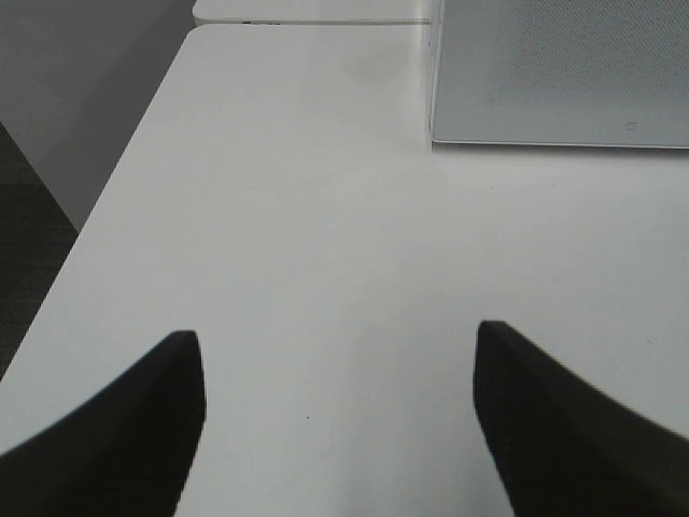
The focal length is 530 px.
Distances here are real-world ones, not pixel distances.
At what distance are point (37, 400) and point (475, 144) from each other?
44.4cm

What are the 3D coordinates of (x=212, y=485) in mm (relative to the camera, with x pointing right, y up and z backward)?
(-84, -162, -348)

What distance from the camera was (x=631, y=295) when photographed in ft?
1.374

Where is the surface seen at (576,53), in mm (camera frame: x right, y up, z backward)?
(192, 149, -441)

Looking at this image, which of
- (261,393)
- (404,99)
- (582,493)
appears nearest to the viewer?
(582,493)

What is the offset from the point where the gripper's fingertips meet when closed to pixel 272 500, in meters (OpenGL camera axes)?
(-0.044, -0.136, -0.218)

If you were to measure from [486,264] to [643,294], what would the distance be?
0.393 feet

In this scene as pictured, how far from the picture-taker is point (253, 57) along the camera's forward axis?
2.234 ft

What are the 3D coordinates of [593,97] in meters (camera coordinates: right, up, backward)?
(0.221, 0.121, -0.472)

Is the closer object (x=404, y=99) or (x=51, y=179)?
(x=404, y=99)

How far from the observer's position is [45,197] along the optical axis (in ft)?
5.932

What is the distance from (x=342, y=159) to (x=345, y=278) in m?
0.149

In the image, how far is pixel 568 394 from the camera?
0.285ft

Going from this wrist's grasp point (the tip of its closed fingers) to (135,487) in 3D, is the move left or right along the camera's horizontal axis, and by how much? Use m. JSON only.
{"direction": "left", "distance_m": 0.033}

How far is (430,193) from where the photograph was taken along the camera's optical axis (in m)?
0.506

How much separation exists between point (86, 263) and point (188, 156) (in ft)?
0.502

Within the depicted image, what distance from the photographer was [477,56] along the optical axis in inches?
17.84

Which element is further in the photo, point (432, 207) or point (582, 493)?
point (432, 207)

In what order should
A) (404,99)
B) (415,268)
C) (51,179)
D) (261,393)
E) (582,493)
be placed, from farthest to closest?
(51,179)
(404,99)
(415,268)
(261,393)
(582,493)

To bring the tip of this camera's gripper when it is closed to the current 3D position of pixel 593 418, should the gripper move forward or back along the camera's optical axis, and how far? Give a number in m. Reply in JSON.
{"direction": "back", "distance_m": 0.041}

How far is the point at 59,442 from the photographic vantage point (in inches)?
3.01

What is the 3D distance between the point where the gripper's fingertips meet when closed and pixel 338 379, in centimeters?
27.8

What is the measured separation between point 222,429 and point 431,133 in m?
0.330

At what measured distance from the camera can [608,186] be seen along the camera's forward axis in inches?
19.50

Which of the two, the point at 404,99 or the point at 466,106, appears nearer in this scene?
the point at 466,106

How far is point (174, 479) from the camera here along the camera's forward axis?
103 mm

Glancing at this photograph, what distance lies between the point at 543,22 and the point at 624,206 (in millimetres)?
179
